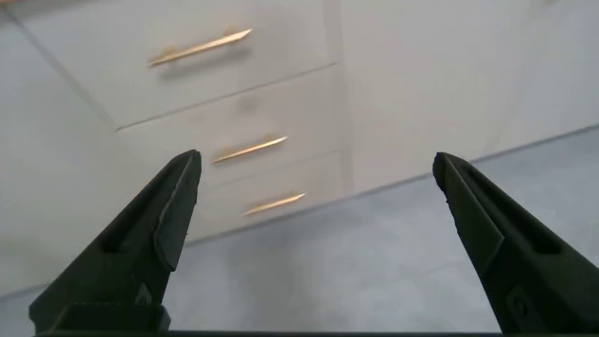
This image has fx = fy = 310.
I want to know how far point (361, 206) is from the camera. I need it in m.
around 1.009 m
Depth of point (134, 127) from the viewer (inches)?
around 21.8 in
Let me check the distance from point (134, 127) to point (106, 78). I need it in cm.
around 10.6 cm
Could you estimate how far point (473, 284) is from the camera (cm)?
around 86.1 cm
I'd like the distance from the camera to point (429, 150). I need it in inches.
around 33.7 in
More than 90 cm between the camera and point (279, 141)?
no
